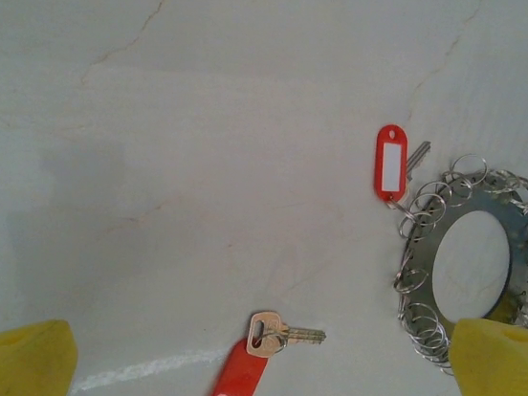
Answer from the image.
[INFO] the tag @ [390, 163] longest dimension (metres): 0.05
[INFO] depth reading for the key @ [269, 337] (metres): 0.21
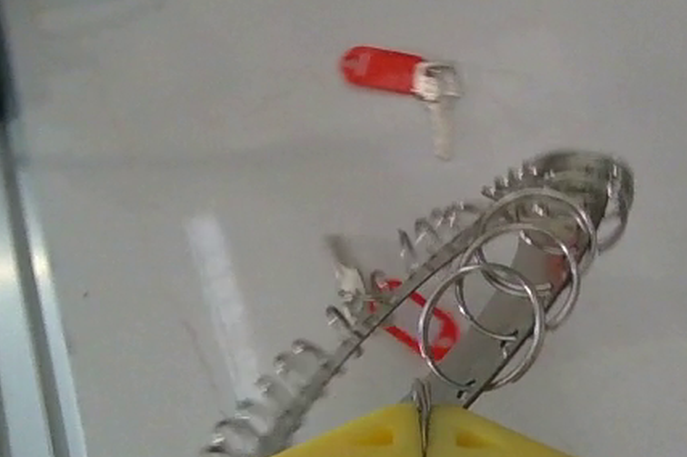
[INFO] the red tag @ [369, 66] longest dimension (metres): 0.04
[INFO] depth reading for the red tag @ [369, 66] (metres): 0.33
